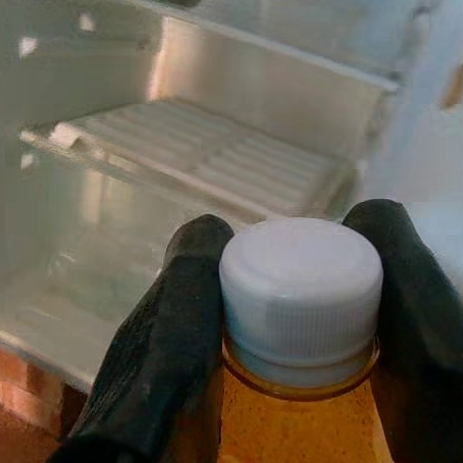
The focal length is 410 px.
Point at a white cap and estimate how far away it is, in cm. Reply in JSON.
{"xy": [299, 285], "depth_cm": 6.3}
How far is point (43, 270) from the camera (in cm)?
53.9
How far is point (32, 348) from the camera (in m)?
0.467
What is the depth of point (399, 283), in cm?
6.7
